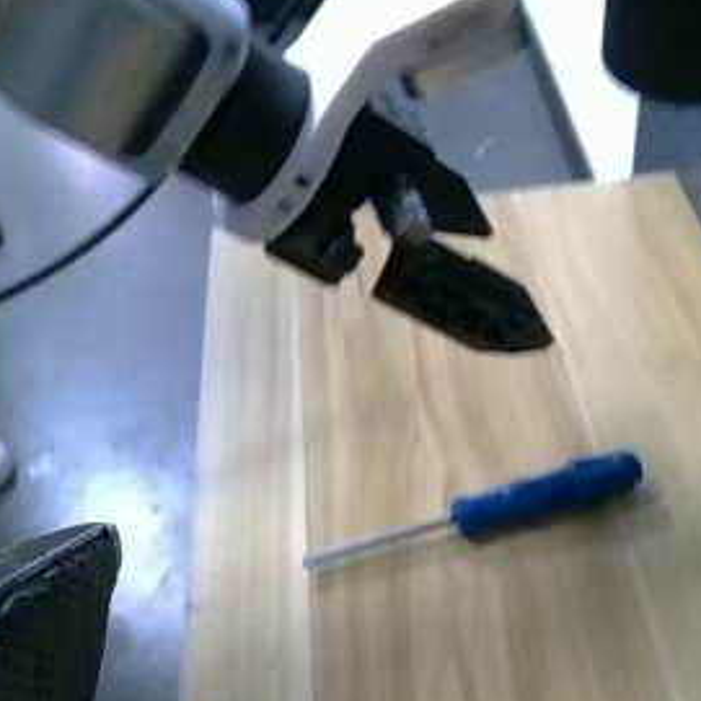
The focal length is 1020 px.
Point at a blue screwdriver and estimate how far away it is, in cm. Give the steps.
Pixel: (588, 482)
Edges: (306, 564), (639, 467)
Size in pixels = √((639 − 306)² + (564 − 467)²) = 347 px
Real size ≈ 14.7 cm
Depth = focal length × real size / size in pixels = 1020 × 14.7 / 347 = 43.2 cm
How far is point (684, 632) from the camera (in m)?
0.388
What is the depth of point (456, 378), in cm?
49.7
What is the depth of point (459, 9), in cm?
31.0
